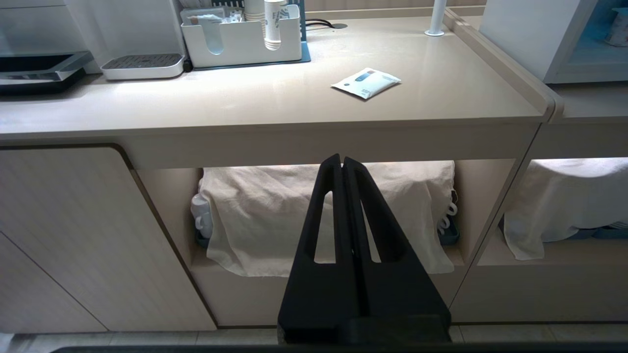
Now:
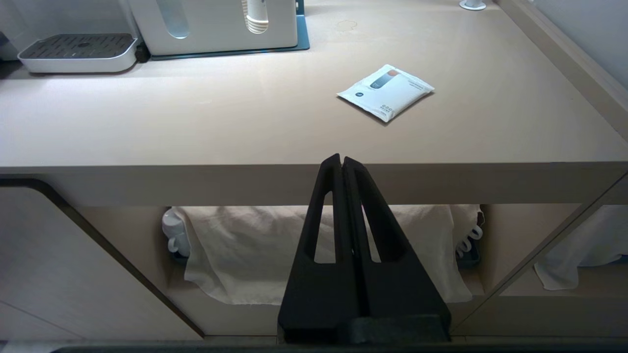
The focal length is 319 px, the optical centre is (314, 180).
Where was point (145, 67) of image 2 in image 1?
[189, 75]
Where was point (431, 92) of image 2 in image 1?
[399, 82]
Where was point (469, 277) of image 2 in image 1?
[451, 252]
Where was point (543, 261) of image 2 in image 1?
[512, 235]
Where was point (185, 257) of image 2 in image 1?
[207, 238]
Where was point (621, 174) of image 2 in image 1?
[534, 129]
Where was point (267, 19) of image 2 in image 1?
[279, 40]
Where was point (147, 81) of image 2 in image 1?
[191, 83]
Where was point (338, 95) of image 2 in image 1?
[332, 86]
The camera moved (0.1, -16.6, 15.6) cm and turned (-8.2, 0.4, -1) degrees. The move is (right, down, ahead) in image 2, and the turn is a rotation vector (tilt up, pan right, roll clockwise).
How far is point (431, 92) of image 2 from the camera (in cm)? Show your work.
In image 1: (399, 82)
Lens distortion: small
Without the rotation = (399, 82) rotated by (8.2, -0.4, 1) degrees = (404, 31)
Disparity in y = 31 - 92 = -61 px
Pixels from centre = 31 - 180 = -149 px
Depth = (focal length · move down - pixels from centre · move ahead) / disparity = (319 · (-16.6) - (-149) · 15.6) / (-61) = (-5295.4 - (-2324.4)) / (-61) = -2971 / (-61) = 48.7 cm
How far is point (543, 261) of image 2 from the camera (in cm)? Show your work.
In image 1: (512, 235)
Lens distortion: small
Without the rotation = (512, 235) rotated by (8.2, -0.4, 1) degrees = (505, 192)
Disparity in y = 192 - 261 = -69 px
Pixels from centre = 192 - 180 = 12 px
Depth = (focal length · move down - pixels from centre · move ahead) / disparity = (319 · (-16.6) - 12 · 15.6) / (-69) = (-5295.4 - 187.2) / (-69) = -5482.6 / (-69) = 79.5 cm
